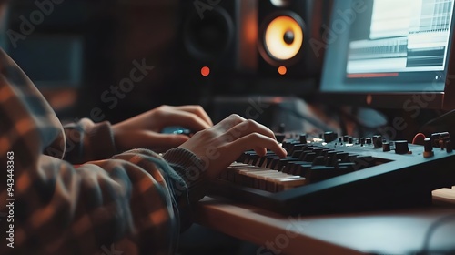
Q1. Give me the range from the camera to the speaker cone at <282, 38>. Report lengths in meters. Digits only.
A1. 2.4

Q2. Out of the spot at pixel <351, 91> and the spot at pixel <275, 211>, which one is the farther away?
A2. spot at pixel <351, 91>

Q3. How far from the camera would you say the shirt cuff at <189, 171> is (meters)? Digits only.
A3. 1.4

